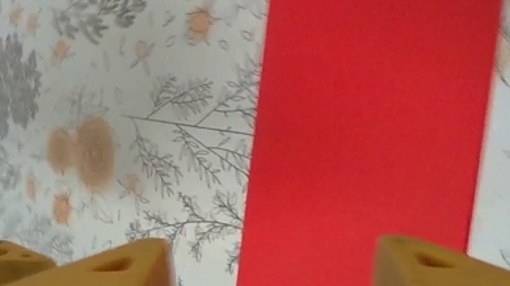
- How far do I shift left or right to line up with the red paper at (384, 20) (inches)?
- Something like 1.7 inches right.
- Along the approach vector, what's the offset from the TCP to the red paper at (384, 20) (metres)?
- 0.115 metres.
